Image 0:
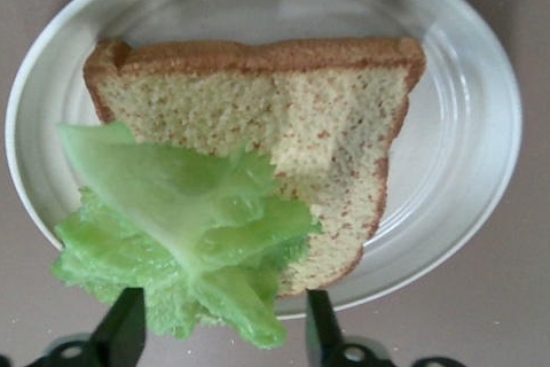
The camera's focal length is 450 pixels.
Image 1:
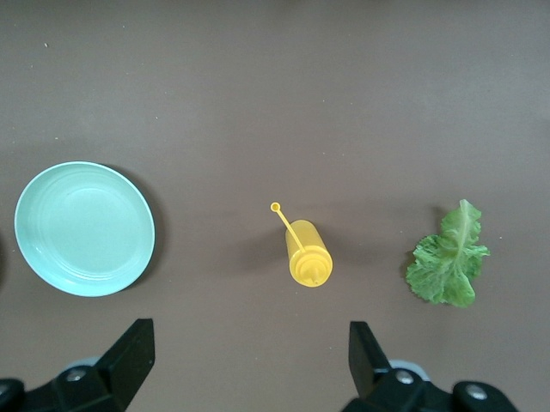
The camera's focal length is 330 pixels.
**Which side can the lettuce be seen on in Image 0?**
left

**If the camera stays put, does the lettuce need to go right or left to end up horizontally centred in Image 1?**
left

